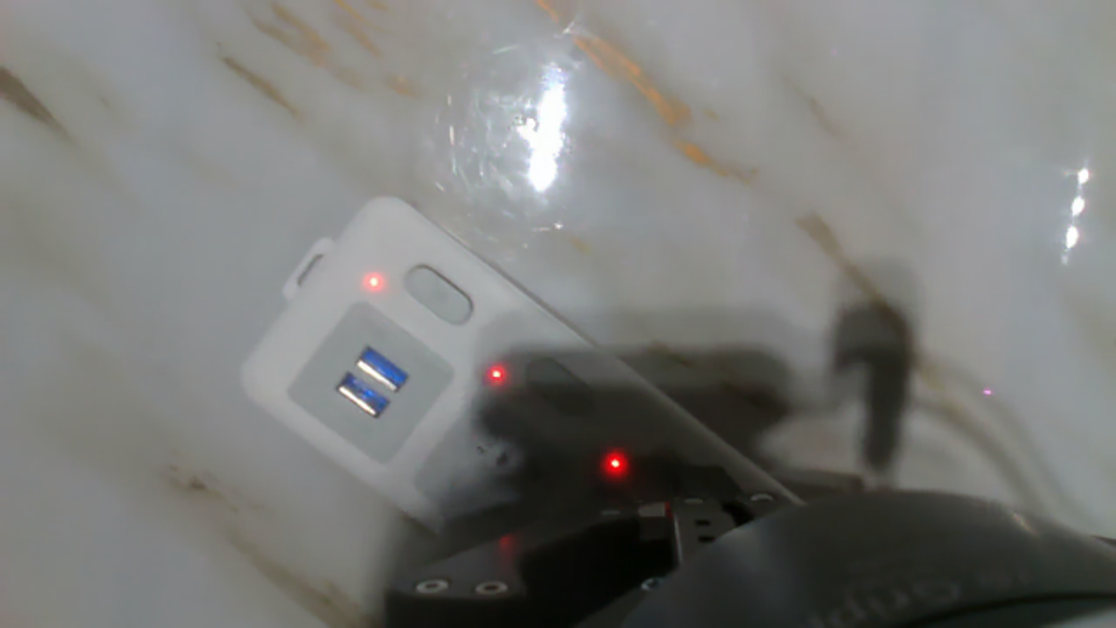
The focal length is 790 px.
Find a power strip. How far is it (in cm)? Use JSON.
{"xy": [374, 365], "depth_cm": 21.9}
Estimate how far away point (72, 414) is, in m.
0.244
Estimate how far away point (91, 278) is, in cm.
24.2
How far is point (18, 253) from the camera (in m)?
0.240
